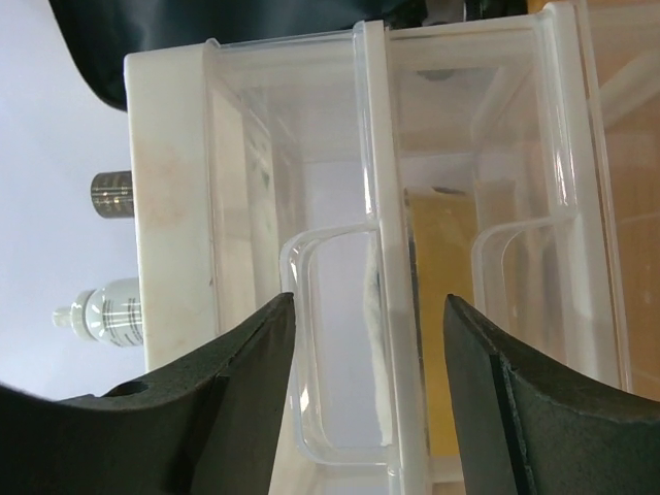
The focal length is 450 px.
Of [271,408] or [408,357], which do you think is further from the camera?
[408,357]

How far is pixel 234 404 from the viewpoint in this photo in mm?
82

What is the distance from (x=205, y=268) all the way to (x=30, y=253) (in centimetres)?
63.1

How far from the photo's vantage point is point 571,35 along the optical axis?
0.456ft

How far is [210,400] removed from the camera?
0.241 feet

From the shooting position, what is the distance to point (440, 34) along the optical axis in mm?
168

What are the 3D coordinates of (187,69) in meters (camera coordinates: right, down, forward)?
(-0.055, -0.069, 0.178)

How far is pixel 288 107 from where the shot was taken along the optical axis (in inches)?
8.33

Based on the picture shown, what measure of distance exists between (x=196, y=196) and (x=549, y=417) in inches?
5.83

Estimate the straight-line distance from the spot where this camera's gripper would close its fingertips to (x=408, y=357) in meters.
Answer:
0.03

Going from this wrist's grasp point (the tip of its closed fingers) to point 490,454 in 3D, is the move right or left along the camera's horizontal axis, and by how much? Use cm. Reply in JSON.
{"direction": "right", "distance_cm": 2.0}

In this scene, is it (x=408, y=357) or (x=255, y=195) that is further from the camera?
(x=255, y=195)

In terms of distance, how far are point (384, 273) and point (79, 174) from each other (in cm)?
62.4

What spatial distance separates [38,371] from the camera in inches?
27.41

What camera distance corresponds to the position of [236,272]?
19.2 centimetres

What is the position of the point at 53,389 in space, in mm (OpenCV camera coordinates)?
(-409, 211, 696)

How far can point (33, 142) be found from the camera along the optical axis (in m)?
0.66

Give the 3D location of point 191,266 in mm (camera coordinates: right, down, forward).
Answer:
(-52, 7, 174)

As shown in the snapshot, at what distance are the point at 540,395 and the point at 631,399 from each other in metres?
0.01

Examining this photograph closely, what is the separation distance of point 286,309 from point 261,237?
102 millimetres

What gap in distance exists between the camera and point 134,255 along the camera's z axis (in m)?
0.66

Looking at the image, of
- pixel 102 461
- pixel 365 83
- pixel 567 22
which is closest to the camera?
pixel 102 461

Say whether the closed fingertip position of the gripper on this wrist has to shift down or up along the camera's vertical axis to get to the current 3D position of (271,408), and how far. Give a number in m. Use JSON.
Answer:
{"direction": "down", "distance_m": 0.021}

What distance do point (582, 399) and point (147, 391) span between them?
6.9 centimetres

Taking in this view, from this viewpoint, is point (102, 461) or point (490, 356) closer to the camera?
point (102, 461)

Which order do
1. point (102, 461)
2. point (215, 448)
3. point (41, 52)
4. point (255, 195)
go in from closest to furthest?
point (102, 461) → point (215, 448) → point (255, 195) → point (41, 52)

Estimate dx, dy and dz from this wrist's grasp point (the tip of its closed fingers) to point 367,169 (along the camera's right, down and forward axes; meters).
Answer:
(0.001, -0.049, 0.021)
